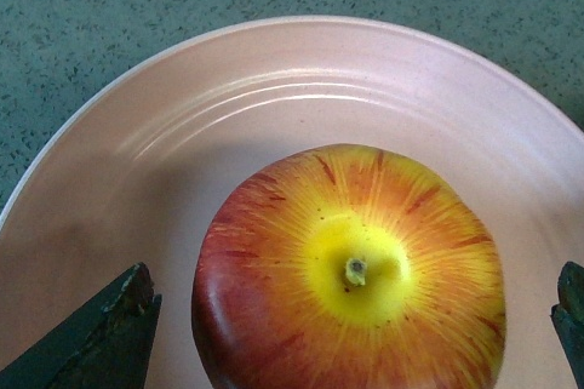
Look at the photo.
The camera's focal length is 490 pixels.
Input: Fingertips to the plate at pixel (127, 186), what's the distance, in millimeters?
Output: 85
